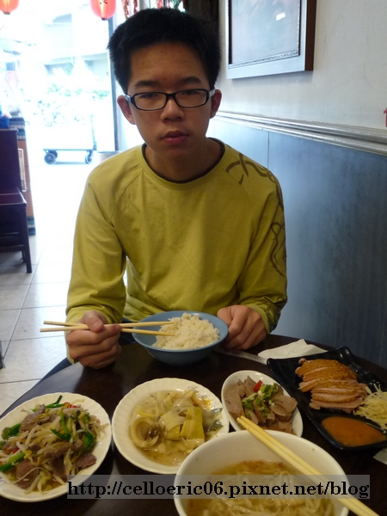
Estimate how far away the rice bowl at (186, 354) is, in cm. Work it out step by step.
Edge pixels: (132, 335), (227, 335)
True span ≈ 15.0 cm
Apparent span = 227 - 132 = 95 px
Focal length ≈ 370 px
Depth = focal length × true span / apparent span = 370 × 15.0 / 95 = 58.4 cm
